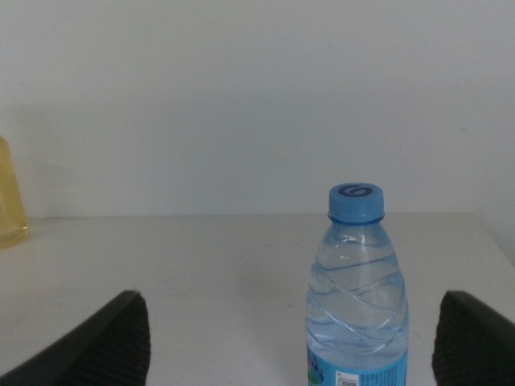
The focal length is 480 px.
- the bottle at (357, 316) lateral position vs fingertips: right: 4.4 cm
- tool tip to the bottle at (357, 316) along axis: 13.7 cm
